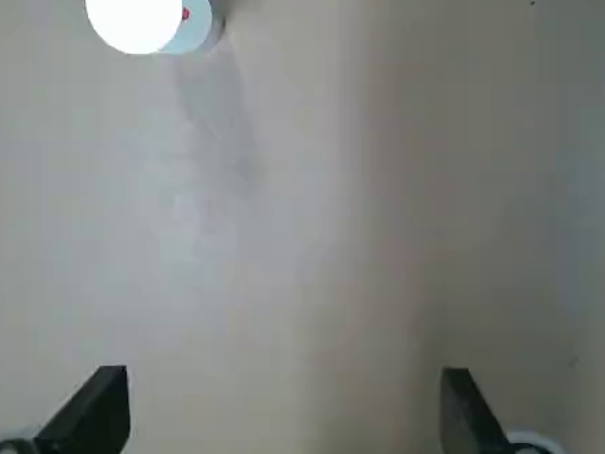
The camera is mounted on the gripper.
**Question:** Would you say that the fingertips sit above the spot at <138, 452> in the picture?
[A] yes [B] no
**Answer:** [A] yes

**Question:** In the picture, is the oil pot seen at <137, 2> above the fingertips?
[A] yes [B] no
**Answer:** [A] yes

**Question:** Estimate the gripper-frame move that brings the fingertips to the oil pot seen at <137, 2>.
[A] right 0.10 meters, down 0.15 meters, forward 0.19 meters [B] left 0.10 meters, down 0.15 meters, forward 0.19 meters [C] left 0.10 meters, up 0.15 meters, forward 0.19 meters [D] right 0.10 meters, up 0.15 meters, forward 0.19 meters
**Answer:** [C] left 0.10 meters, up 0.15 meters, forward 0.19 meters

